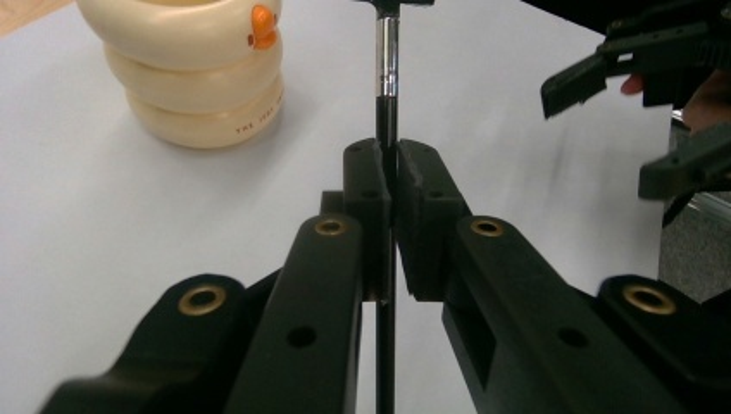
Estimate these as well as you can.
**Question:** Tell me: the stick at pixel (387,104) or the cup at pixel (192,73), which is nearer the camera?
**Answer:** The stick.

**Question:** How far from the stick at pixel (387,104) is the cup at pixel (192,73)?
**Answer:** Approximately 0.146m.

**Question:** Report the depth value at point (119,61).
**Answer:** Approximately 0.199m.

**Question:** I need to know which of point (350,133) and point (114,302) is farther from the camera.
**Answer:** Point (350,133).

**Question:** How far off is point (611,238) from whoever took this picture?
**Answer:** Approximately 0.280m.

**Question:** I'd like to know the distance between point (114,302) and point (109,147).
**Answer:** Approximately 0.108m.

**Question:** Find the real distance, not the image one, between point (119,61) and point (611,238).
**Answer:** Approximately 0.342m.

**Question:** How far is point (293,28) away from point (578,237)?
**Answer:** Approximately 0.294m.

